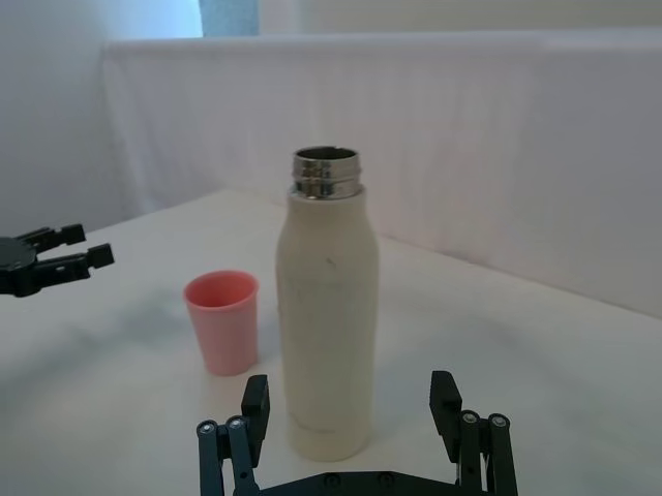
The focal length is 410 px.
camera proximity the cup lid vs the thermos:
the thermos
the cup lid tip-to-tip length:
9.9 cm
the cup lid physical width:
5.5 cm
